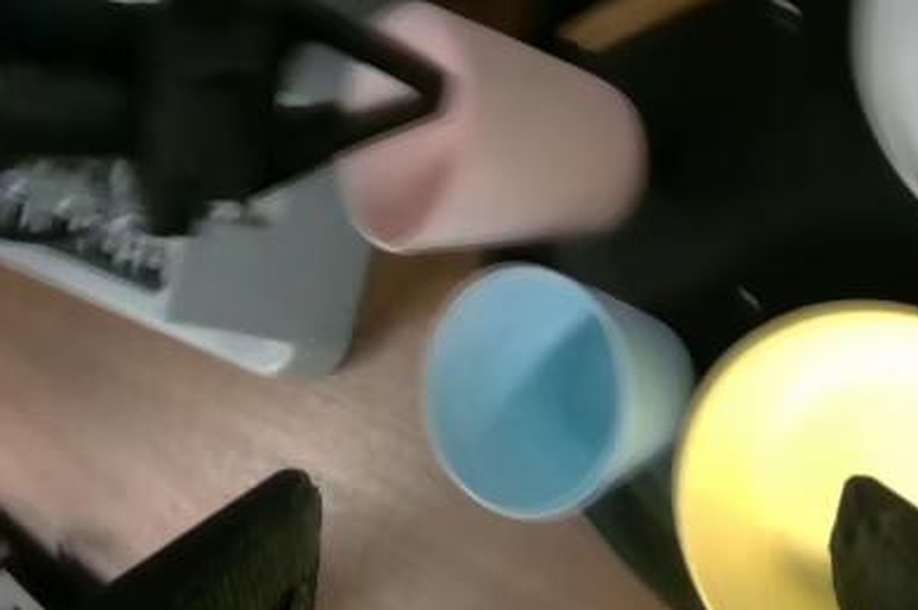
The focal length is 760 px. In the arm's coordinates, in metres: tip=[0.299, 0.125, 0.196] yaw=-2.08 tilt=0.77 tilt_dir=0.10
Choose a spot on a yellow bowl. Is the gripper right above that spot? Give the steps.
Yellow bowl: pixel (867, 388)
Spot straight below the gripper: (843, 425)
Error right in the picture ≈ 0.009 m
Error up in the picture ≈ 0.013 m
Picture right, in the arm's axes = (cos(yaw), sin(yaw)) = (cos(-2.08), sin(-2.08)) = (-0.487, -0.873)
Picture up, in the arm's axes = (-sin(yaw), cos(yaw)) = (0.873, -0.487)
Move = error right × picture right + error up × picture up = 0.009 × (-0.487, -0.873) + 0.013 × (0.873, -0.487) = (0.007, -0.014) m
Goal = tip + move = (0.299, 0.125) + (0.007, -0.014) = (0.306, 0.111) m
Distance to move = √(0.007² + (-0.014)²) = 0.016 m
Lined up (within 0.02 m)? 0.016 < 0.02, so yes
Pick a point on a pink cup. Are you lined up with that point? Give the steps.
Pink cup: pixel (517, 167)
Spot straight below the gripper: (843, 425)
Error right in the picture ≈ -0.087 m
Error up in the picture ≈ 0.083 m
Picture right, in the arm's axes = (cos(yaw), sin(yaw)) = (cos(-2.08), sin(-2.08)) = (-0.487, -0.873)
Picture up, in the arm's axes = (-sin(yaw), cos(yaw)) = (0.873, -0.487)
Move = error right × picture right + error up × picture up = -0.087 × (-0.487, -0.873) + 0.083 × (0.873, -0.487) = (0.115, 0.036) m
Goal = tip + move = (0.299, 0.125) + (0.115, 0.036) = (0.414, 0.161) m
Distance to move = √(0.115² + 0.036²) = 0.121 m
Lined up (within 0.02 m)? 0.121 ≥ 0.02, so no
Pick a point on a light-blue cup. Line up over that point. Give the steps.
Light-blue cup: pixel (559, 371)
Spot straight below the gripper: (843, 425)
Error right in the picture ≈ -0.101 m
Error up in the picture ≈ 0.017 m
Picture right, in the arm's axes = (cos(yaw), sin(yaw)) = (cos(-2.08), sin(-2.08)) = (-0.487, -0.873)
Picture up, in the arm's axes = (-sin(yaw), cos(yaw)) = (0.873, -0.487)
Move = error right × picture right + error up × picture up = -0.101 × (-0.487, -0.873) + 0.017 × (0.873, -0.487) = (0.064, 0.080) m
Goal = tip + move = (0.299, 0.125) + (0.064, 0.080) = (0.363, 0.205) m
Distance to move = √(0.064² + 0.080²) = 0.102 m
Already lined up (within 0.02 m)? 0.102 ≥ 0.02, so no
